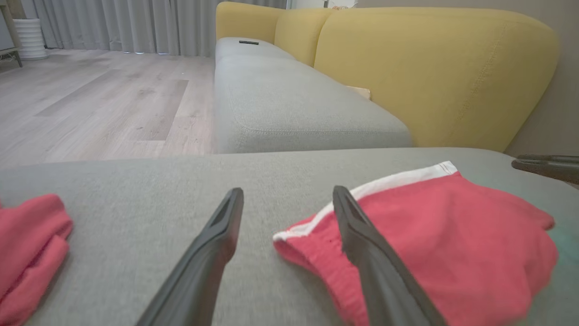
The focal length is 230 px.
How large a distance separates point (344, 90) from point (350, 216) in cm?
89.8

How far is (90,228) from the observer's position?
0.653 feet

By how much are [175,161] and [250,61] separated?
3.157ft

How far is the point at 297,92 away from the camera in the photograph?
75.1 cm

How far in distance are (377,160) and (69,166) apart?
453 millimetres

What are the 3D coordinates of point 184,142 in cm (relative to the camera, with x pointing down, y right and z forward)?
(-10.3, -52.6, 113.7)

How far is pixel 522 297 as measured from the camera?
0.513 feet

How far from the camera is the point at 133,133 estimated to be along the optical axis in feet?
3.778

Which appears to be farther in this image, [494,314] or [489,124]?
[489,124]

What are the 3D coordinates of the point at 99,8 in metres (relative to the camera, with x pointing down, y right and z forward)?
(-1.930, -2.369, 2.755)

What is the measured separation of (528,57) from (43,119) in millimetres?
2024

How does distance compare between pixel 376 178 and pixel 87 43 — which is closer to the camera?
pixel 376 178

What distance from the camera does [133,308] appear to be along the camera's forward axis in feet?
0.483

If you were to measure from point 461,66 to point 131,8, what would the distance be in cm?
373.2

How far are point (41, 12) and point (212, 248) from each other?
4322mm

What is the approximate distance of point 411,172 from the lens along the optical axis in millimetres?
295

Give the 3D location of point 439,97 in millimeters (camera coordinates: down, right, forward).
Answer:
(-194, 442, 675)

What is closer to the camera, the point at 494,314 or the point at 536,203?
the point at 494,314

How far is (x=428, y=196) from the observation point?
266 mm

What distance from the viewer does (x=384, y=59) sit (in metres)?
0.905

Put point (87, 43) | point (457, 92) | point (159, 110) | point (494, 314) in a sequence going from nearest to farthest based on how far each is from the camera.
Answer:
point (494, 314) → point (457, 92) → point (159, 110) → point (87, 43)

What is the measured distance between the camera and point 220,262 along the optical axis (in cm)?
7.3

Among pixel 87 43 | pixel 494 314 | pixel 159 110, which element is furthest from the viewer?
pixel 87 43
